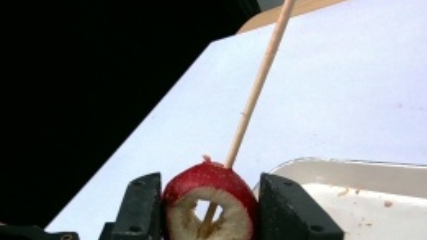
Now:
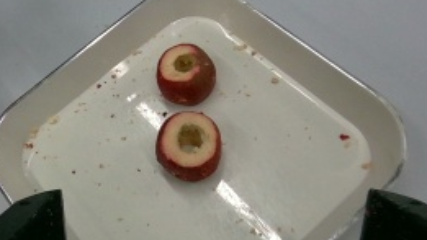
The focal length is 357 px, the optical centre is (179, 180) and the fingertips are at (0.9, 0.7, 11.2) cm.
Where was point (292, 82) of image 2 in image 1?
[405, 199]
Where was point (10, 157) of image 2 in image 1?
out of view
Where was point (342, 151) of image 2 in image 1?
out of view
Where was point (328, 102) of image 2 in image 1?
out of view
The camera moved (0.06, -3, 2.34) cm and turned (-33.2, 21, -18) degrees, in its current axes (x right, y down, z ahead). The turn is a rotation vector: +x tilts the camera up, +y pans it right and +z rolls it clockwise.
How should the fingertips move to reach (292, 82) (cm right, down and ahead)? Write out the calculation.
Match in image 1: (405, 199)
Lens distortion: small
Without the rotation = (405, 199) rotated by (33.2, -21, 18) degrees = (278, 39)
Disparity in y = 39 - 82 = -43 px
Pixels from centre = 39 - 180 = -141 px
Depth = (focal length * move down - pixels from centre * move ahead) / disparity = (357 * (-3) - (-141) * 2.34) / (-43) = (-1071 - (-329.94)) / (-43) = -741.06 / (-43) = 17.2 cm
Right of the camera = (x - centre x) * depth / focal length = (292 - 179) * 17.2 / 357 = 5.4 cm
Down from the camera = (y - centre y) * depth / focal length = (82 - 180) * 17.2 / 357 = -4.7 cm
Offset = (right, down, depth) - fingertips = (5.4, -4.7, 17.2) - (0.9, 0.7, 11.2) = (4.5, -5.4, 6.0) cm
Between the fingers? no
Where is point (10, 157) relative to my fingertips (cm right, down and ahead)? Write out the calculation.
Match in image 1: out of view, so can't triangulate
Depth ≈ 18.2 cm
Right of the camera = (x - centre x) * depth / focal length = (10 - 179) * 18.2 / 357 = -8.6 cm
Down from the camera = (y - centre y) * depth / focal length = (157 - 180) * 18.2 / 357 = -1.2 cm
Offset = (right, down, depth) - fingertips = (-8.6, -1.2, 18.2) - (0.9, 0.7, 11.2) = (-9.5, -1.9, 7.0) cm
Between the fingers? no
